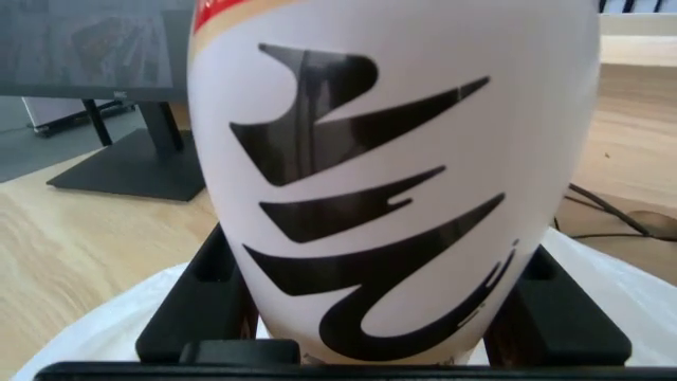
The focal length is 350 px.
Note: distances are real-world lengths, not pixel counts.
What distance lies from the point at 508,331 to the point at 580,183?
0.366 metres

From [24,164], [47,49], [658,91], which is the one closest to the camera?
[658,91]

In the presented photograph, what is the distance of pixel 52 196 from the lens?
44.6cm

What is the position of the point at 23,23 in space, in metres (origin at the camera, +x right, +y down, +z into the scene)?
(-0.389, -0.209, 0.431)

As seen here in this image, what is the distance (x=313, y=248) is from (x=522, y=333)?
0.050 meters

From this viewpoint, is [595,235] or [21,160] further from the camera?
[21,160]

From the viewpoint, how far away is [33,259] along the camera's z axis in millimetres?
342

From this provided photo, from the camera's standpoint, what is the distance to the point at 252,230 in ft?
0.210

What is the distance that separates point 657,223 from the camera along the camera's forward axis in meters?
0.332

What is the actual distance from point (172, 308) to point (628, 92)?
15.56 inches

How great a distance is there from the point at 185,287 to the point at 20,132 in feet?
14.303

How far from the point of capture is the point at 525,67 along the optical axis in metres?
0.048

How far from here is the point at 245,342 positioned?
0.208ft

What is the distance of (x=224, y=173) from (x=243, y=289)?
1.38 inches

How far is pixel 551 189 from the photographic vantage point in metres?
0.059

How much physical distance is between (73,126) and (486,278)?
404.0 centimetres

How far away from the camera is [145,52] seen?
407mm

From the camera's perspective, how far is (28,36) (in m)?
0.436

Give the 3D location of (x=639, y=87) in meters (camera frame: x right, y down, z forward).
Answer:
(0.267, -0.092, 0.303)

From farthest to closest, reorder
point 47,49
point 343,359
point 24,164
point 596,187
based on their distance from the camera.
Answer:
point 24,164 > point 47,49 > point 596,187 > point 343,359

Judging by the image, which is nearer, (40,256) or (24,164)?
(40,256)

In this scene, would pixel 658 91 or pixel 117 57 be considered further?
pixel 117 57

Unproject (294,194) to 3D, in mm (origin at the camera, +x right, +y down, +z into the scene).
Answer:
(-7, 0, 56)
